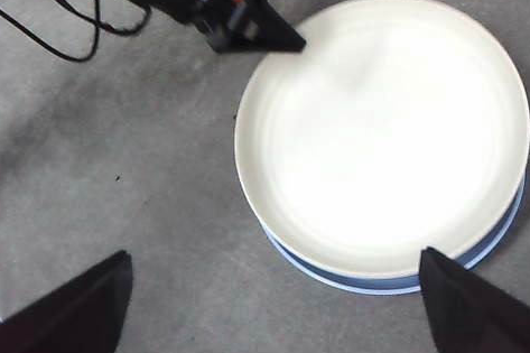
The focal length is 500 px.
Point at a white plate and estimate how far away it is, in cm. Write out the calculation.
Pixel: (382, 139)
Endpoints: (235, 136), (529, 136)
Size in the image = 529 - 235 = 294 px
True size: about 20.3 cm
Depth = focal length * true size / size in the image = 500 * 20.3 / 294 = 34.5 cm
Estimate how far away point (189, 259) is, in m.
0.408
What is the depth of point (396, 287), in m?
0.340
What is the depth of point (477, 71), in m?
0.367
